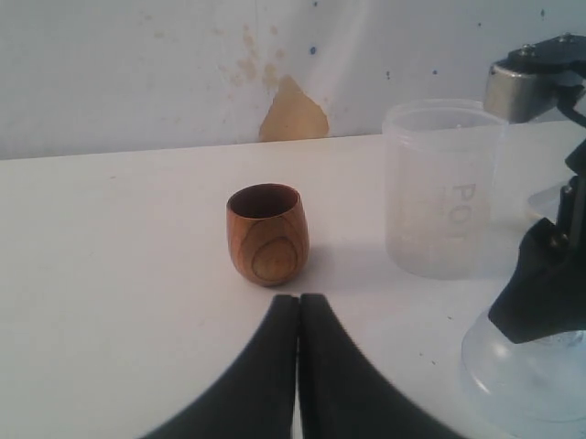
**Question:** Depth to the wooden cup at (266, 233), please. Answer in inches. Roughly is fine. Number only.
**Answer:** 15

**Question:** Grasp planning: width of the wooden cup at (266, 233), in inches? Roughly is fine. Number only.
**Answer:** 3

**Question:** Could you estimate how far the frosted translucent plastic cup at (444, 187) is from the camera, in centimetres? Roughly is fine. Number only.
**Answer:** 36

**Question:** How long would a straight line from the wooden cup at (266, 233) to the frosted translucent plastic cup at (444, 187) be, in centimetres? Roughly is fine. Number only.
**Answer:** 15

